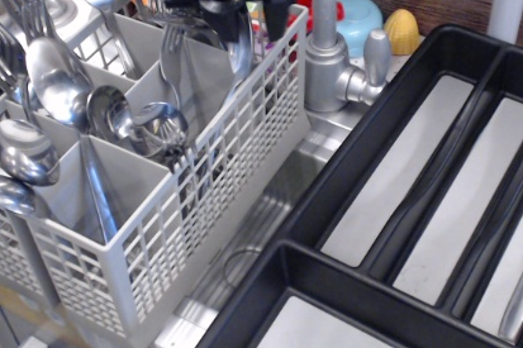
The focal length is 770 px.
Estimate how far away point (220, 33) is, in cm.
49.5
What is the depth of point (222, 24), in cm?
49.2
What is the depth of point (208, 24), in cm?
48.3
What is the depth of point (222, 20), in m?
0.49
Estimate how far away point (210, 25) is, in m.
0.48
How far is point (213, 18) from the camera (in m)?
0.48
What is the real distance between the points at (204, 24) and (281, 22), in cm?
4.8
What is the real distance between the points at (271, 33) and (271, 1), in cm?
3.6
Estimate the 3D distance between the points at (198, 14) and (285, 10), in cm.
5.4
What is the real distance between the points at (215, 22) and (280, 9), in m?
0.04
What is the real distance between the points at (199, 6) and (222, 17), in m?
0.03
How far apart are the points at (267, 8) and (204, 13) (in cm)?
3.9
